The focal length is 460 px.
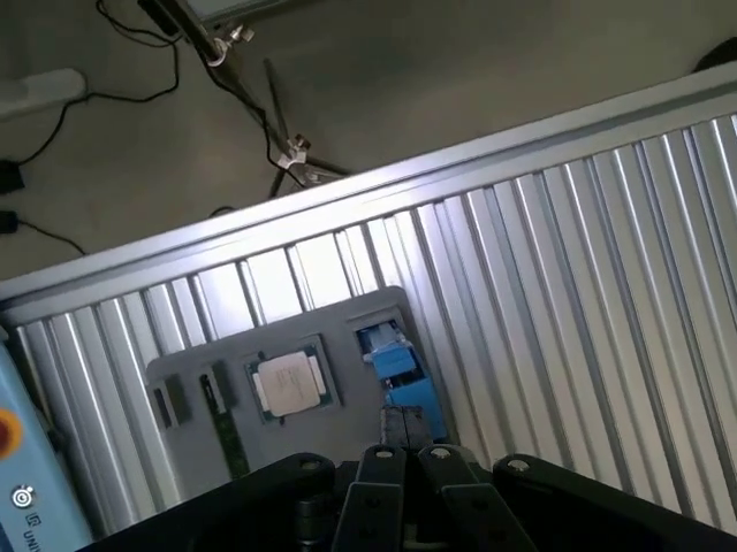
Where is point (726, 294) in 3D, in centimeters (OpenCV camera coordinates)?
(28.0, 1.1, 35.0)

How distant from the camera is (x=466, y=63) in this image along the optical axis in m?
1.162

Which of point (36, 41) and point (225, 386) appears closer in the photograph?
point (225, 386)

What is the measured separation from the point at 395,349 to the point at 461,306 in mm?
167

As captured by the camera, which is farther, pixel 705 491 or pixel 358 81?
pixel 358 81

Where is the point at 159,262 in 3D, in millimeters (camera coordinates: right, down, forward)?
(-161, -14, 348)

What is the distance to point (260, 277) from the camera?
1.145ft

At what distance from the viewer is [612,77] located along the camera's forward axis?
116.7 centimetres

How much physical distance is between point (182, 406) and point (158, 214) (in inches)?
38.42

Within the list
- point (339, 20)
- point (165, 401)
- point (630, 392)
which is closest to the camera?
point (165, 401)

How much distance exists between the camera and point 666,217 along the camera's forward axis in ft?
1.144

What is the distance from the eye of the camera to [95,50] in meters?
1.179

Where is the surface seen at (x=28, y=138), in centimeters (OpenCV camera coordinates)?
(-89.3, -37.6, 117.8)

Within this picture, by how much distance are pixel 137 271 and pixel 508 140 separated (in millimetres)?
303

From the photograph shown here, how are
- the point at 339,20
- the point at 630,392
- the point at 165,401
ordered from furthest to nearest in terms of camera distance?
the point at 339,20 > the point at 630,392 > the point at 165,401

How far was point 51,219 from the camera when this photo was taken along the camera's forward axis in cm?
117.9

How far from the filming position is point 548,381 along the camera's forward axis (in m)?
0.350

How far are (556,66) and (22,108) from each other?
1.384m

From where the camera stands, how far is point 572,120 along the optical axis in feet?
1.135

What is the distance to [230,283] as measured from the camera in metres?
0.349

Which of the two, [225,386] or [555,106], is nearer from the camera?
[225,386]

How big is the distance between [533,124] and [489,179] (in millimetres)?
54

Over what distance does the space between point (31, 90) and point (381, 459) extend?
4.785 feet
